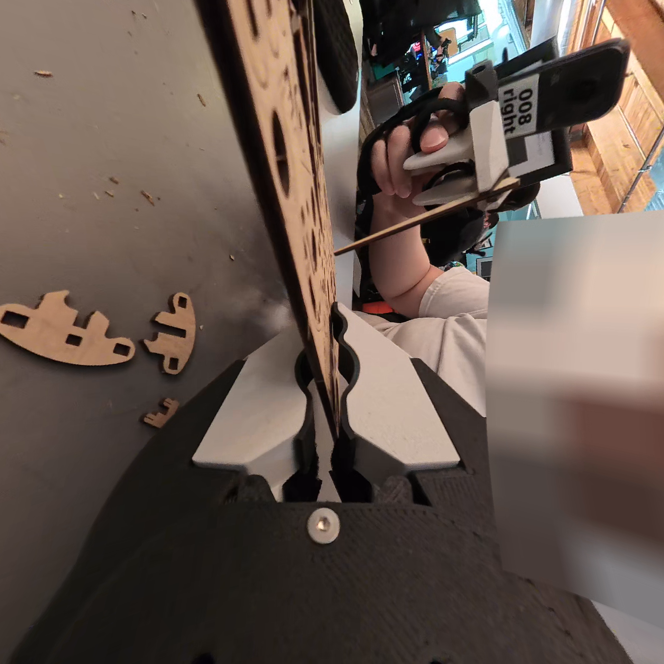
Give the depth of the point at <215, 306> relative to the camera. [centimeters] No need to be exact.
about 12 cm

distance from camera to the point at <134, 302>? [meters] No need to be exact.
about 0.09 m

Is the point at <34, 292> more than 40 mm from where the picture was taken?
yes

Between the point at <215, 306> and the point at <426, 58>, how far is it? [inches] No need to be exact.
about 179 in

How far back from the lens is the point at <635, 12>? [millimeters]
about 3725 mm

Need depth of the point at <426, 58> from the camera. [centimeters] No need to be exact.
about 321 cm

